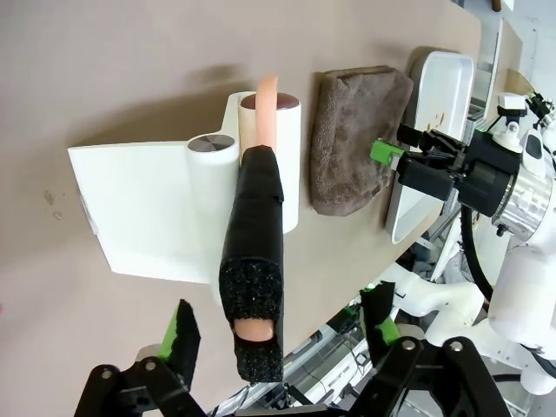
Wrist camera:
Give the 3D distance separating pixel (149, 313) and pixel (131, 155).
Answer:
16.2 cm
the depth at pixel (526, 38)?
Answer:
214.2 cm
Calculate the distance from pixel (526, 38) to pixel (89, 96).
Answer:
382.6 cm
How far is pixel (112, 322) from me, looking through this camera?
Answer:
23.5 cm
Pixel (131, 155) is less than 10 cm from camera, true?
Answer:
no
